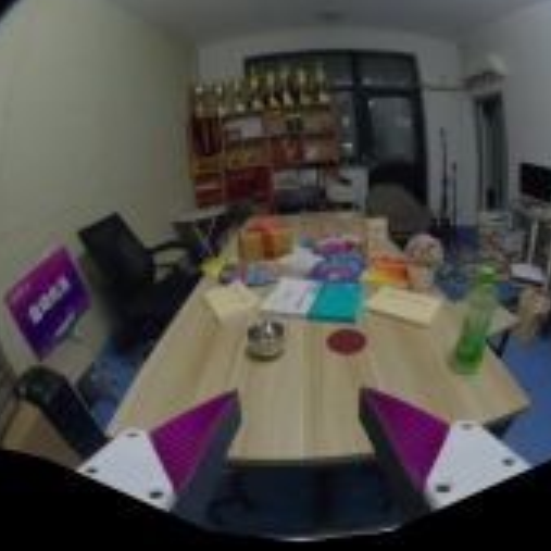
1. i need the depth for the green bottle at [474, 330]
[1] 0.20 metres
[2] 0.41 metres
2
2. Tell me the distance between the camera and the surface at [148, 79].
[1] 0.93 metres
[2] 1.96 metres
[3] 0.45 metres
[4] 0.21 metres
2
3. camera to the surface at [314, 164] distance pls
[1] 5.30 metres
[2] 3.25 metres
2
